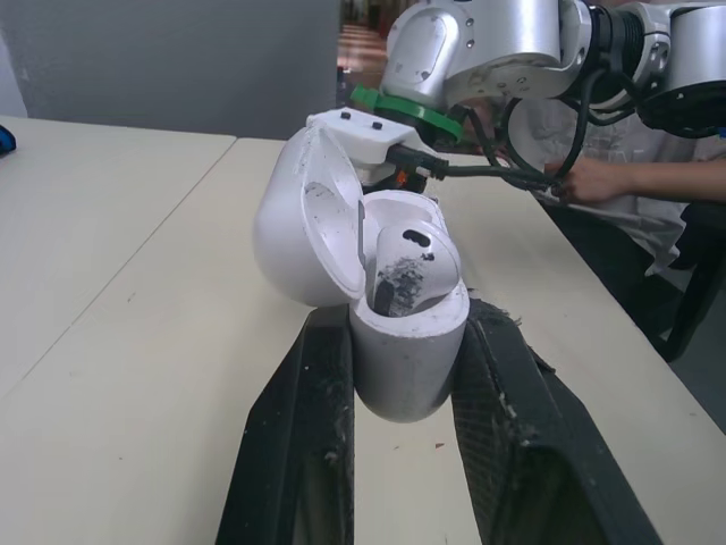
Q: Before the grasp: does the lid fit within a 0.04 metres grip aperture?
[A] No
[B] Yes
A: [B] Yes
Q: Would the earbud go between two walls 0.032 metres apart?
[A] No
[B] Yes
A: [B] Yes
